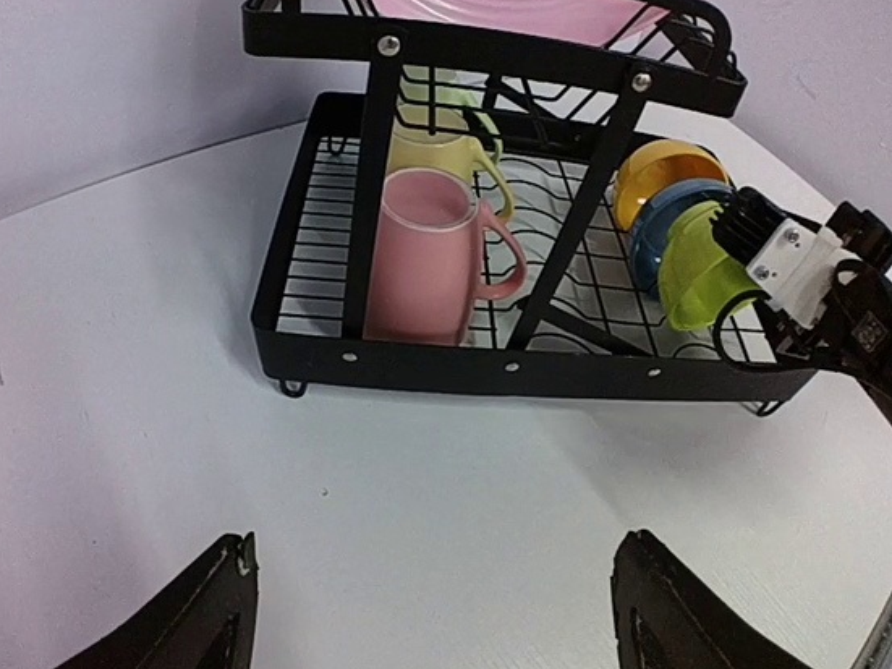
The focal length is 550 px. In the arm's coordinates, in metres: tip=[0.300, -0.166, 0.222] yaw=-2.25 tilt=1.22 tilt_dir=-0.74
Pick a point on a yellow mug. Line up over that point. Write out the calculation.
Yellow mug: pixel (457, 154)
Where the gripper would land: (376, 663)
Offset right in the picture ≈ 0.027 m
Offset up in the picture ≈ 0.277 m
Picture right, in the arm's axes = (cos(yaw), sin(yaw)) = (cos(-2.25), sin(-2.25)) = (-0.628, -0.778)
Picture up, in the arm's axes = (-sin(yaw), cos(yaw)) = (0.778, -0.628)
Move = offset right × picture right + offset up × picture up = 0.027 × (-0.628, -0.778) + 0.277 × (0.778, -0.628) = (0.199, -0.195) m
Target = tip + move = (0.300, -0.166) + (0.199, -0.195) = (0.499, -0.361) m
Length of the move = √(0.199² + (-0.195)²) = 0.279 m
Lined up already (within 0.02 m)? 0.279 ≥ 0.02, so no
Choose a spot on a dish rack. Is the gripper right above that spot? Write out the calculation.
Dish rack: pixel (583, 334)
Where the gripper would land: (376, 663)
Offset right in the picture ≈ 0.105 m
Offset up in the picture ≈ 0.169 m
Picture right, in the arm's axes = (cos(yaw), sin(yaw)) = (cos(-2.25), sin(-2.25)) = (-0.628, -0.778)
Picture up, in the arm's axes = (-sin(yaw), cos(yaw)) = (0.778, -0.628)
Move = offset right × picture right + offset up × picture up = 0.105 × (-0.628, -0.778) + 0.169 × (0.778, -0.628) = (0.066, -0.188) m
Target = tip + move = (0.300, -0.166) + (0.066, -0.188) = (0.366, -0.354) m
Length of the move = √(0.066² + (-0.188)²) = 0.199 m
Lined up (within 0.02 m)? 0.199 ≥ 0.02, so no
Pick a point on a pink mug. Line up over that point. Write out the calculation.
Pink mug: pixel (424, 285)
Where the gripper would land: (376, 663)
Offset right in the picture ≈ 0.010 m
Offset up in the picture ≈ 0.184 m
Picture right, in the arm's axes = (cos(yaw), sin(yaw)) = (cos(-2.25), sin(-2.25)) = (-0.628, -0.778)
Picture up, in the arm's axes = (-sin(yaw), cos(yaw)) = (0.778, -0.628)
Move = offset right × picture right + offset up × picture up = 0.010 × (-0.628, -0.778) + 0.184 × (0.778, -0.628) = (0.137, -0.123) m
Target = tip + move = (0.300, -0.166) + (0.137, -0.123) = (0.437, -0.289) m
Length of the move = √(0.137² + (-0.123)²) = 0.184 m
Lined up already (within 0.02 m)? 0.184 ≥ 0.02, so no
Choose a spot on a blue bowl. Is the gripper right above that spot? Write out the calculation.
Blue bowl: pixel (662, 211)
Where the gripper would land: (376, 663)
Offset right in the picture ≈ 0.192 m
Offset up in the picture ≈ 0.289 m
Picture right, in the arm's axes = (cos(yaw), sin(yaw)) = (cos(-2.25), sin(-2.25)) = (-0.628, -0.778)
Picture up, in the arm's axes = (-sin(yaw), cos(yaw)) = (0.778, -0.628)
Move = offset right × picture right + offset up × picture up = 0.192 × (-0.628, -0.778) + 0.289 × (0.778, -0.628) = (0.104, -0.331) m
Target = tip + move = (0.300, -0.166) + (0.104, -0.331) = (0.404, -0.497) m
Length of the move = √(0.104² + (-0.331)²) = 0.347 m
Lined up (within 0.02 m)? 0.347 ≥ 0.02, so no
